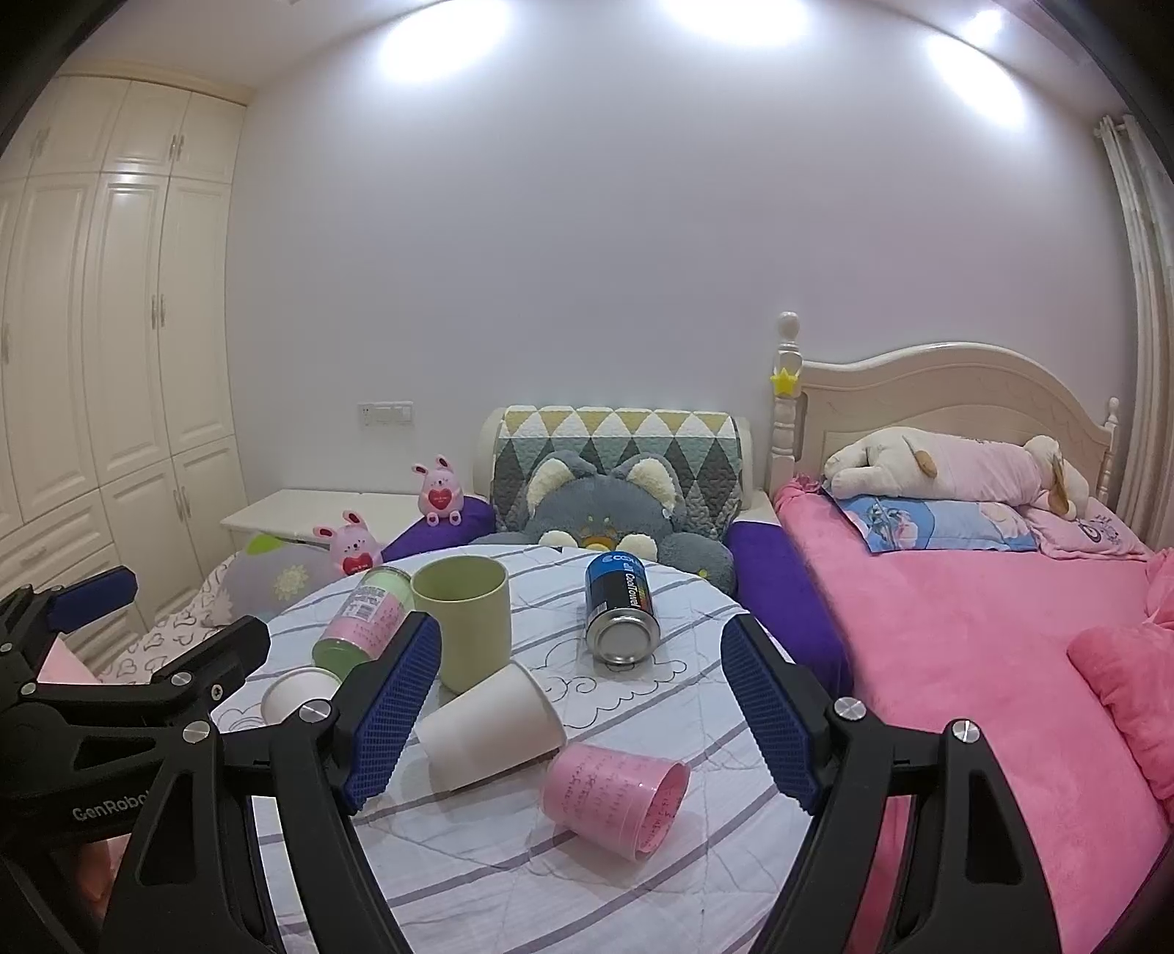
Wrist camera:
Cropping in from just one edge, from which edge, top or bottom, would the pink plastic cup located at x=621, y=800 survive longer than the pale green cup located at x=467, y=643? top
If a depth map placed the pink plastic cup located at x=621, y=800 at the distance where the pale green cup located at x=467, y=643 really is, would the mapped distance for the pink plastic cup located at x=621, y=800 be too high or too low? too high
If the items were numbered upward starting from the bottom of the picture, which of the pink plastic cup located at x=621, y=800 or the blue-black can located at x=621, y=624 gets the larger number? the blue-black can
